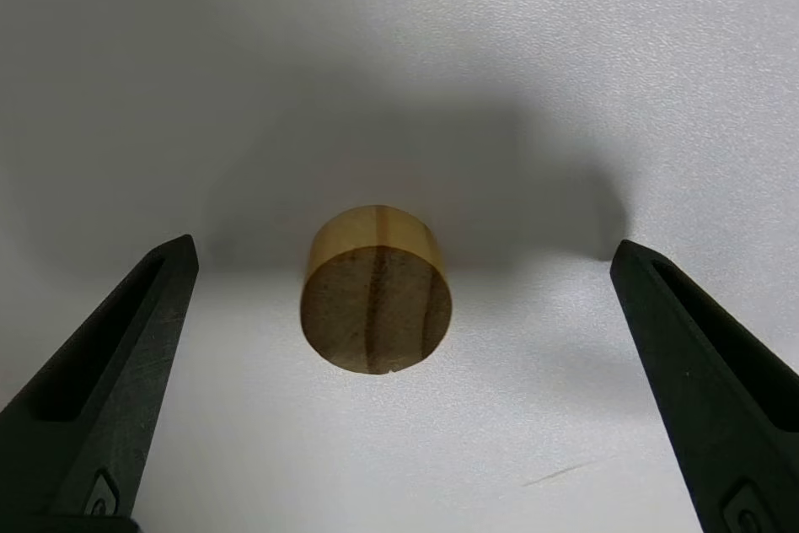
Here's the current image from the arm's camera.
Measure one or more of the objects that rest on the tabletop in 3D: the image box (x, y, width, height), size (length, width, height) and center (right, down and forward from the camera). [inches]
wooden cylinder: [300, 206, 152, 168]; [1.2, 1.2, 1.1]; [-0.2, 0.1, 4.8] in

